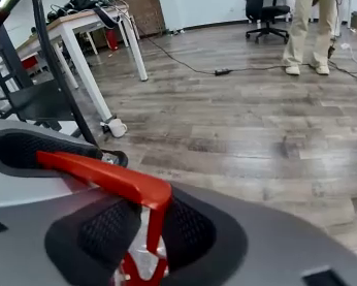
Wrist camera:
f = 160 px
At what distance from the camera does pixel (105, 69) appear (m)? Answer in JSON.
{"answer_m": 2.12}

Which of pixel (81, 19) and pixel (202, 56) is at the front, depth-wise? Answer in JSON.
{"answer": "pixel (81, 19)"}

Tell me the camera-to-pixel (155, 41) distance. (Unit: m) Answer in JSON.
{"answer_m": 2.97}

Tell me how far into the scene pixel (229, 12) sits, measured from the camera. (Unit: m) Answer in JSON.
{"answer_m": 2.85}

